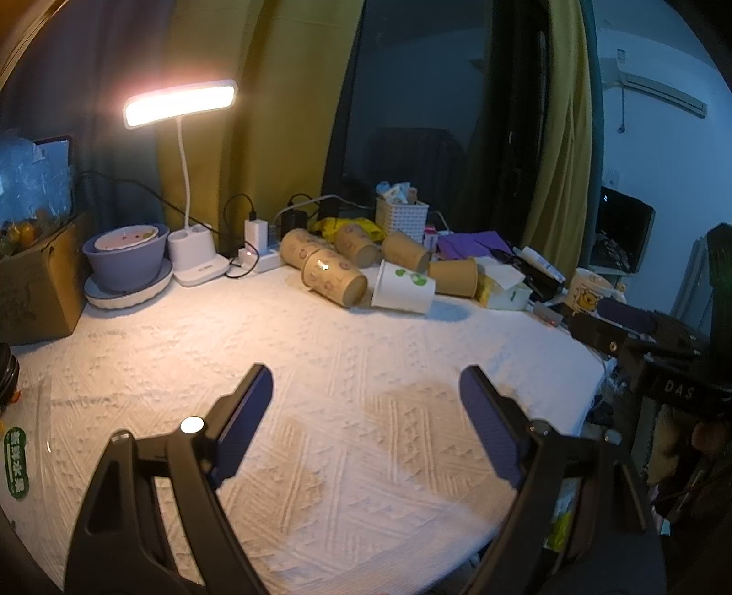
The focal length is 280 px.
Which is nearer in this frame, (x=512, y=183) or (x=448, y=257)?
(x=448, y=257)

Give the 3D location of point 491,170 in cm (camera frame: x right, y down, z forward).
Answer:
(59.2, -58.7, 111.3)

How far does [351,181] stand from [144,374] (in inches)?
24.70

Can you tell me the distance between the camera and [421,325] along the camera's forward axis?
1.303ft

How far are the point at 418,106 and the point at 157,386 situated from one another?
94.3 centimetres

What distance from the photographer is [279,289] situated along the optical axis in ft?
1.454

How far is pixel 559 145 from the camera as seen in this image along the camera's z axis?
85.0 centimetres

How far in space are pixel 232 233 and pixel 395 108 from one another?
566mm

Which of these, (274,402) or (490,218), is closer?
(274,402)

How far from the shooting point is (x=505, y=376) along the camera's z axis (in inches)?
12.11

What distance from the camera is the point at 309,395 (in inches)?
10.29

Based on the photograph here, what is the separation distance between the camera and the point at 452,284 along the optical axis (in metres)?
0.461

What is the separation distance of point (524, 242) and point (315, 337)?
1116 millimetres

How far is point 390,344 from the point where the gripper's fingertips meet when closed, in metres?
0.225

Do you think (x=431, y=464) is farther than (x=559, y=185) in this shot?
No

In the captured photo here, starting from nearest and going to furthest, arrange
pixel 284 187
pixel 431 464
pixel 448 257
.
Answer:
pixel 431 464 → pixel 284 187 → pixel 448 257

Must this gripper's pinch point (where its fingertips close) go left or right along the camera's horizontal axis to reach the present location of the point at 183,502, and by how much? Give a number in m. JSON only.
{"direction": "left", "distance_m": 0.041}

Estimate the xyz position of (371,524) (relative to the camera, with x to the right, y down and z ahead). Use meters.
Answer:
(0.006, 0.163, 0.151)

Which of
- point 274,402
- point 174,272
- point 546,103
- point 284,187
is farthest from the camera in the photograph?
point 546,103

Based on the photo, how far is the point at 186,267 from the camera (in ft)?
1.415

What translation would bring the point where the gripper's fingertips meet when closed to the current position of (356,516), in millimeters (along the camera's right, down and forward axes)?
(-5, 124, 25)

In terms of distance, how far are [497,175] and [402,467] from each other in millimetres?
1263

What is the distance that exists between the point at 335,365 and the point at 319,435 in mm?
96

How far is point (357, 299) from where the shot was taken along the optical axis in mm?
419

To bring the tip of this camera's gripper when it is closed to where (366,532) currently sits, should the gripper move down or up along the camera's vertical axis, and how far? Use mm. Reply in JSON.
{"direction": "down", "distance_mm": 131}

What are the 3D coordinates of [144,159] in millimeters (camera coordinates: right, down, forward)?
(-384, -241, 333)

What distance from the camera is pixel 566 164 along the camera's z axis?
875 mm
